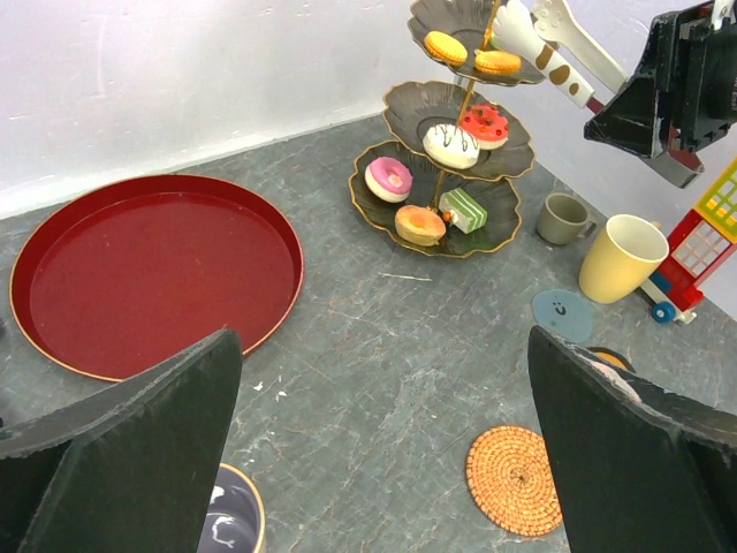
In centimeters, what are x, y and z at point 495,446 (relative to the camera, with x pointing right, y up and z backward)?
(13.0, -17.4, -50.2)

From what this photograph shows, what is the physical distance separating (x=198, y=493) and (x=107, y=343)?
46.1 cm

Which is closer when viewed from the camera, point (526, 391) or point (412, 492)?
point (412, 492)

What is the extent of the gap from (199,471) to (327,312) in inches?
18.38

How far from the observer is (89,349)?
51.0 centimetres

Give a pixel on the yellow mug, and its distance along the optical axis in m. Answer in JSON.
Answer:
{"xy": [624, 256], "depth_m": 0.582}

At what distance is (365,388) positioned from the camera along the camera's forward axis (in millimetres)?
529

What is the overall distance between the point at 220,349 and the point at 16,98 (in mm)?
589

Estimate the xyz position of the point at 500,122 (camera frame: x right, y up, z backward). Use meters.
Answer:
(0.170, 0.198, -0.634)

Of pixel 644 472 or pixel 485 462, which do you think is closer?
pixel 644 472

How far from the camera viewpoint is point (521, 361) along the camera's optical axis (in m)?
0.580

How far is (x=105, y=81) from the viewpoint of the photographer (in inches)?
23.53

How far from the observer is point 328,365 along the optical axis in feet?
1.775

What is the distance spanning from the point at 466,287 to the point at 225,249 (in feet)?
1.009

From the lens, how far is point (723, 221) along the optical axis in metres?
0.561

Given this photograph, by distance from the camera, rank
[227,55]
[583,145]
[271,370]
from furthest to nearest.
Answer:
[583,145] → [227,55] → [271,370]

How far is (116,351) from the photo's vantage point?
0.513 metres

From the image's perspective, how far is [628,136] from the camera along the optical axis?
0.395 m
